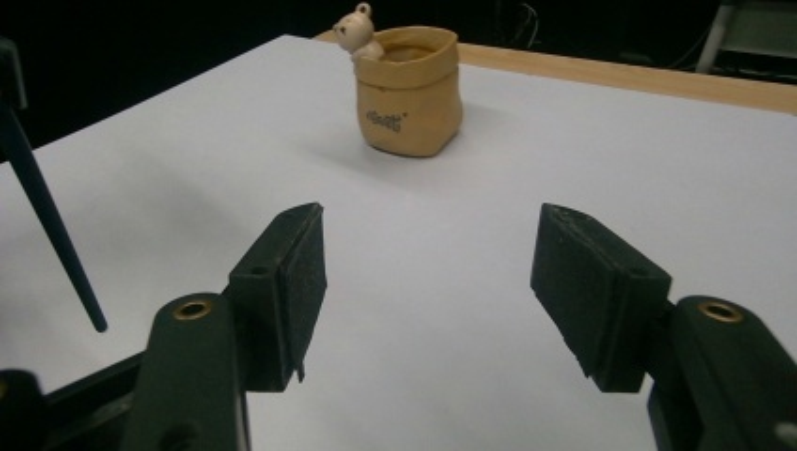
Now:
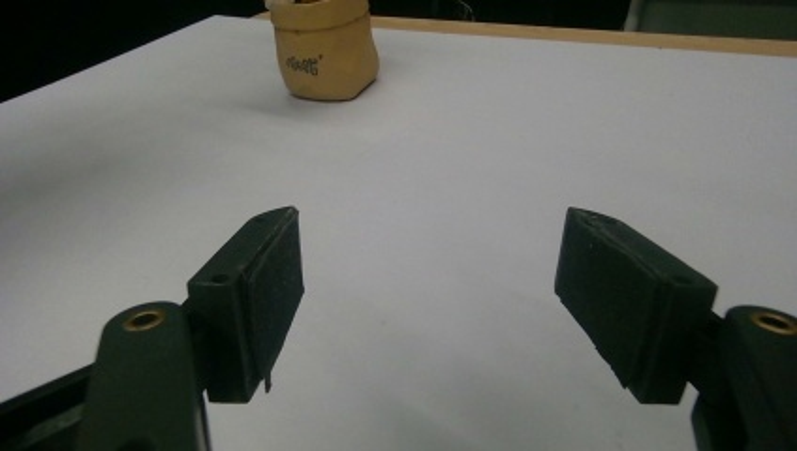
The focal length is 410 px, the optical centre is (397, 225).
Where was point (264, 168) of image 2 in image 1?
[342, 238]
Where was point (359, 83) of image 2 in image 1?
[442, 139]
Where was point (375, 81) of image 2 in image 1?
[457, 134]
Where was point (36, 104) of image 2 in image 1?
[117, 131]
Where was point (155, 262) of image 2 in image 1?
hidden
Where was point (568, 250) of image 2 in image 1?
on the gripper
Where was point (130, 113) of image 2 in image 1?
[204, 151]
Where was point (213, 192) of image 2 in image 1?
hidden
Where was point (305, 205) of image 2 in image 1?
[389, 296]
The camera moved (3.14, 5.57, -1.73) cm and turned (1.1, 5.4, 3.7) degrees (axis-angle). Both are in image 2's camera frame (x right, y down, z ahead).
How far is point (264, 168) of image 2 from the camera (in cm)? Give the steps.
In image 1: (342, 238)
Lens distortion: small
Without the rotation = (342, 238) rotated by (-1.1, -5.4, -3.7) degrees = (303, 251)
Shift in y = 251 - 168 = 83 px
Pixels from centre = 251 - 225 = 26 px
Depth = (focal length · move down - pixels from centre · move ahead) / shift = (410 · 5.57 - 26 · (-1.73)) / 83 = (2283.7 - (-44.98)) / 83 = 2328.68 / 83 = 28.1 cm
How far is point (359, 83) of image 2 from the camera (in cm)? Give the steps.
In image 1: (442, 139)
Lens distortion: small
Without the rotation = (442, 139) rotated by (-1.1, -5.4, -3.7) degrees = (398, 146)
Shift in y = 146 - 83 = 63 px
Pixels from centre = 146 - 225 = -79 px
Depth = (focal length · move down - pixels from centre · move ahead) / shift = (410 · 5.57 - (-79) · (-1.73)) / 63 = (2283.7 - 136.67) / 63 = 2147.03 / 63 = 34.1 cm
